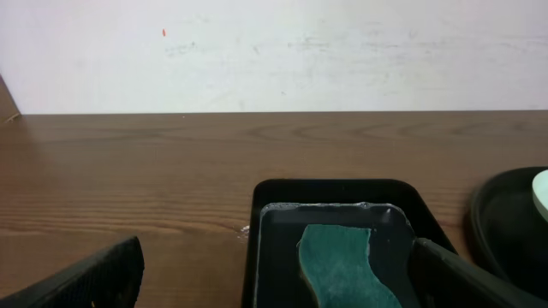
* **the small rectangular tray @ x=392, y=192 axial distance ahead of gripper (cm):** 21
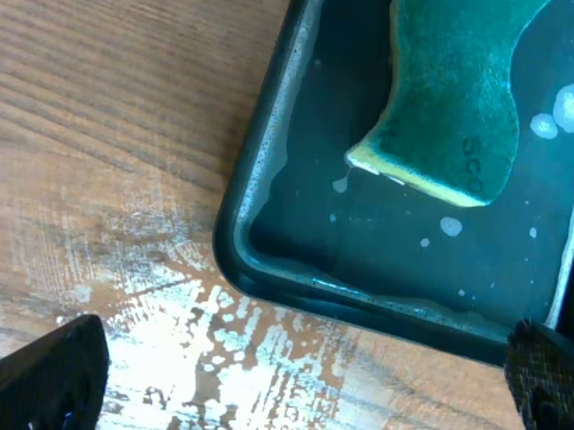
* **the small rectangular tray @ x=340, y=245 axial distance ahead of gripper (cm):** 12
